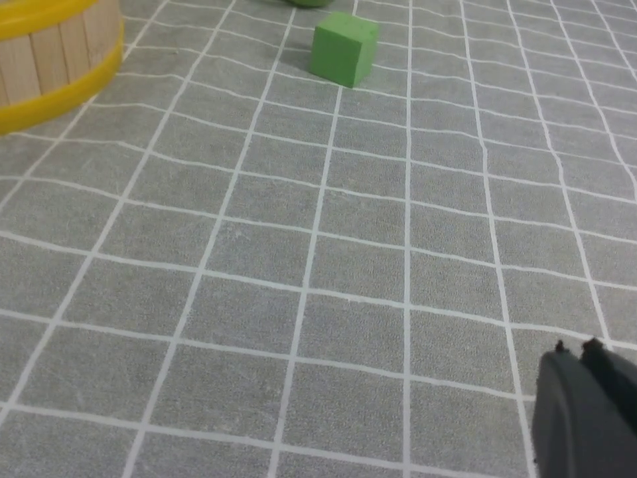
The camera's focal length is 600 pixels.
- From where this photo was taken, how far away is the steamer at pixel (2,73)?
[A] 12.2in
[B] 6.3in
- A
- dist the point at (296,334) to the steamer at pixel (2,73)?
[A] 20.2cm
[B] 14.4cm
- A
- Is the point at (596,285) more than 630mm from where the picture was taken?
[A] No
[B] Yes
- A
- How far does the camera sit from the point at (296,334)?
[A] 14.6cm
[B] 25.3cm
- B
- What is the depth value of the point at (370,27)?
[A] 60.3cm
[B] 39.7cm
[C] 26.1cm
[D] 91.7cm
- B
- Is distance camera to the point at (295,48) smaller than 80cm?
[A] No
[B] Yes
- B
